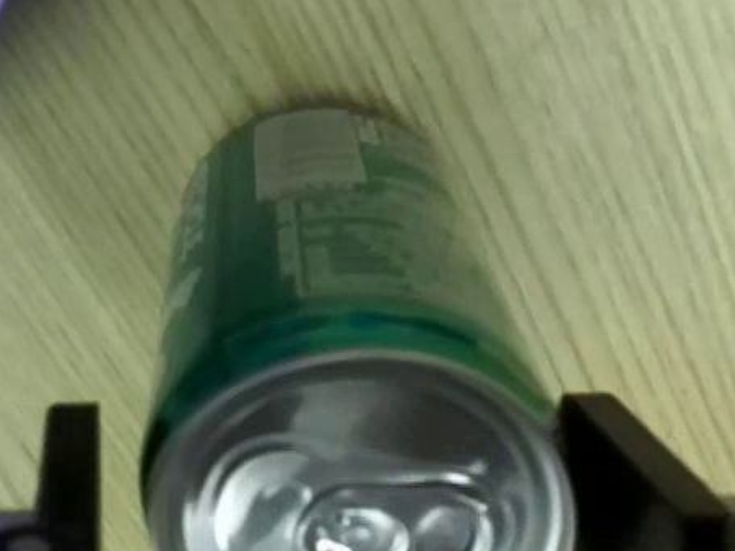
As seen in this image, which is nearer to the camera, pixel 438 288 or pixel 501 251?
pixel 438 288

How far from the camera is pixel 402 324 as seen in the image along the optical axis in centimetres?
14.8

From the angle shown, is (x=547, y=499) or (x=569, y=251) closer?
(x=547, y=499)

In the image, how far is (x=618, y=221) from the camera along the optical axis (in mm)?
252

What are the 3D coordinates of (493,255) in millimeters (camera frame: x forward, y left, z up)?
(253, -24, 4)

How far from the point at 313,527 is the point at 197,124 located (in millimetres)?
110

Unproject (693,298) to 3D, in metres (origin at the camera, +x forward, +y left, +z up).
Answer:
(0.260, -0.064, -0.005)

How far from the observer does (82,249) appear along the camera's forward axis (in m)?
0.245

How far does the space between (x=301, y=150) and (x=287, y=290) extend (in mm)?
55

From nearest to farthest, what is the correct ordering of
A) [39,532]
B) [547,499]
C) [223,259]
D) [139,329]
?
1. [39,532]
2. [547,499]
3. [223,259]
4. [139,329]

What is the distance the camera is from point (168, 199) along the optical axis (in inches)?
9.53

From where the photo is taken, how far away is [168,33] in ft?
0.748

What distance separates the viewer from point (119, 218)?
0.243m

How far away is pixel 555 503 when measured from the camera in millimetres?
150

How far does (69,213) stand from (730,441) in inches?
5.90

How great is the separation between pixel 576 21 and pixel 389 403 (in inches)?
4.49

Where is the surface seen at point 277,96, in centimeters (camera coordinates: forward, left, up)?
(23.5, 1.8, 3.5)

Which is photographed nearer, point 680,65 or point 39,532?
point 39,532

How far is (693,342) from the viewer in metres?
0.265

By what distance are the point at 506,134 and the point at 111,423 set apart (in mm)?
105

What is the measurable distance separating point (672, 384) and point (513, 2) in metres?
0.090

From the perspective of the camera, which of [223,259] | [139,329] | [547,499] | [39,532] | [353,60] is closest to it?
[39,532]

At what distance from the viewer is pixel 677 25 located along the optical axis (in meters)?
0.236
